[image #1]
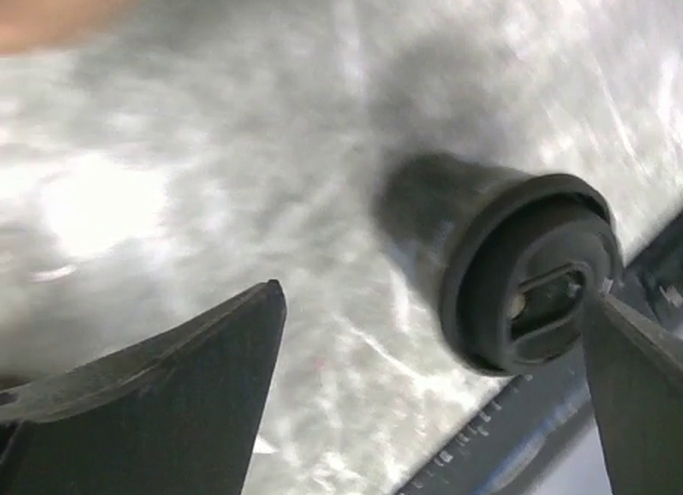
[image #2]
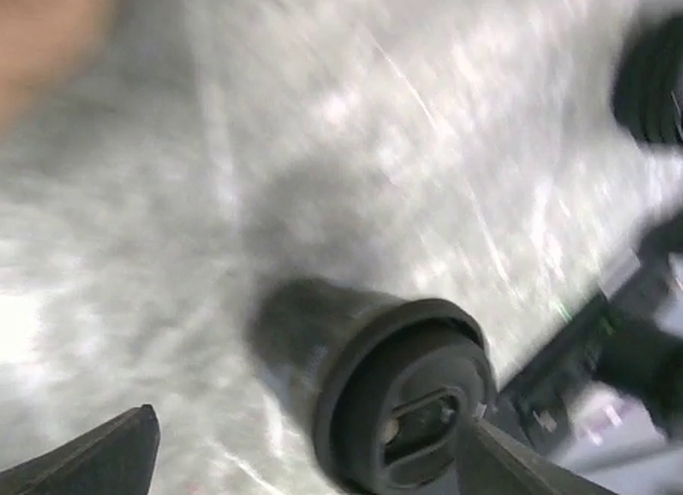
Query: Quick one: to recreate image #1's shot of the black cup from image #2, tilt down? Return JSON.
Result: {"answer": "yes"}
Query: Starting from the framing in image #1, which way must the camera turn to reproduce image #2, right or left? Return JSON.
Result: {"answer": "right"}
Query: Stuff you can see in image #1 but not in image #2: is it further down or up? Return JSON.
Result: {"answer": "down"}
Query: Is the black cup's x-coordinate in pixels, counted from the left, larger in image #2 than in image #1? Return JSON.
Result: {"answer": "no"}
